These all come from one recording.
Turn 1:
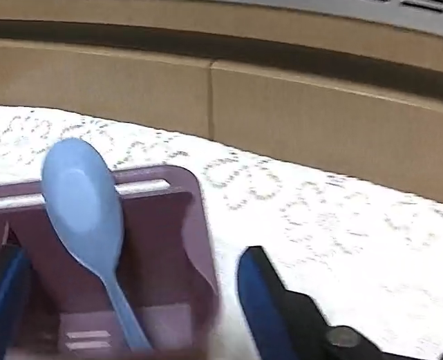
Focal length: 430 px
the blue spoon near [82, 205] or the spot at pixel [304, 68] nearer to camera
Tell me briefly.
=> Should be the blue spoon near [82, 205].
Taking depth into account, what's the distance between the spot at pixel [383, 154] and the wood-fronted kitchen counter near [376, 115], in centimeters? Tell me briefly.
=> About 3.3cm, straight-line.
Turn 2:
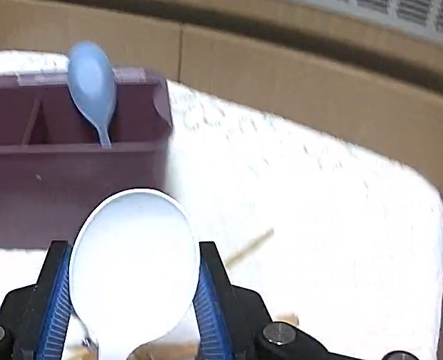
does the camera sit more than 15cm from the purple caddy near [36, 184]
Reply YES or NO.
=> YES
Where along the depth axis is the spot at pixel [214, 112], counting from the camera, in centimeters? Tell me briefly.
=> Depth: 43.5cm.
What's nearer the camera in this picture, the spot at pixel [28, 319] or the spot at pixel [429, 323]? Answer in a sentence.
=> It looks like the spot at pixel [28, 319] is nearer.
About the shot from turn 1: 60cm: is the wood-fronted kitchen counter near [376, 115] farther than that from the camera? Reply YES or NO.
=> NO
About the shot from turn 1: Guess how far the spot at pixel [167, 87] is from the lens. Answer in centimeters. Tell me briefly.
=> About 33.3cm.
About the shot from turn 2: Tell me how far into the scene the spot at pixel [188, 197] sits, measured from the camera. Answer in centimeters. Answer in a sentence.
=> It's 36.3cm away.
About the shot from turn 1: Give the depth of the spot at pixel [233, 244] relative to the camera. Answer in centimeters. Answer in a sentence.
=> The depth is 29.8cm.
